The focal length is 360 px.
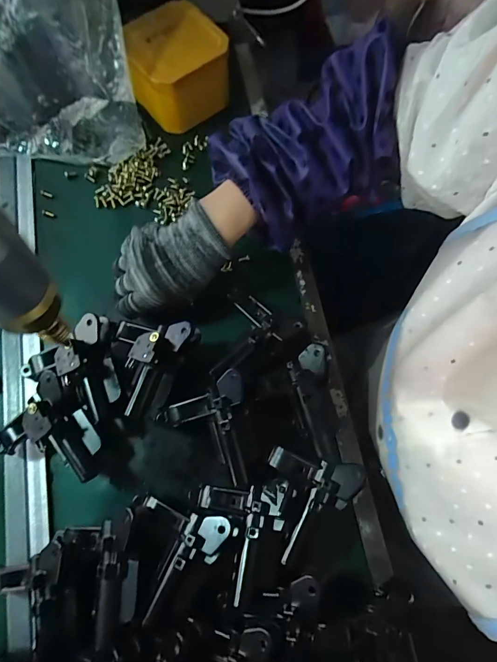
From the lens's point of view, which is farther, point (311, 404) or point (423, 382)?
point (311, 404)

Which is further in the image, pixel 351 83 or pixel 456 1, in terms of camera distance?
pixel 456 1

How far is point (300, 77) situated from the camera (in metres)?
0.793

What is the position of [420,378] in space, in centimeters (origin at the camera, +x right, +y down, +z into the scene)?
(12.1, 3.5, 25.0)

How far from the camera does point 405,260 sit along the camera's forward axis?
0.683 meters

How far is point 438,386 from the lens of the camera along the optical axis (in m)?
0.238

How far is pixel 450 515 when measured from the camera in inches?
8.44

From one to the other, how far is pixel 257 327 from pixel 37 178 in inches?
12.57

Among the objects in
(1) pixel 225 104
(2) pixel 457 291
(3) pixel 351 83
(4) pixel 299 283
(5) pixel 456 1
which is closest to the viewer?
(2) pixel 457 291

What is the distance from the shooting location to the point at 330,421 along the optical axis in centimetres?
30.4

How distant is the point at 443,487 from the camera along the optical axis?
0.217m

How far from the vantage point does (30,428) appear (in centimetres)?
28.9

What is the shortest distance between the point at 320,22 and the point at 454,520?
107.9 centimetres

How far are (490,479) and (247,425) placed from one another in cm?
17.9

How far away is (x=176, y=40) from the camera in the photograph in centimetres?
42.4

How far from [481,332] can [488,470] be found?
79 millimetres

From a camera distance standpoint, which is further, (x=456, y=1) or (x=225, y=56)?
(x=456, y=1)

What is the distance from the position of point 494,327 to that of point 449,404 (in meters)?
0.056

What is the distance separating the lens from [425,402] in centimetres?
24.4

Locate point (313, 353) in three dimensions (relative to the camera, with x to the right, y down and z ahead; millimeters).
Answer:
(57, 22, 318)

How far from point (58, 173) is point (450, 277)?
1.412 feet

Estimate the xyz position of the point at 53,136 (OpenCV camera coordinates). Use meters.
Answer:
(-0.224, -0.219, 0.436)

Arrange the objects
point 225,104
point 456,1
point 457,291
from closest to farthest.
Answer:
1. point 457,291
2. point 225,104
3. point 456,1
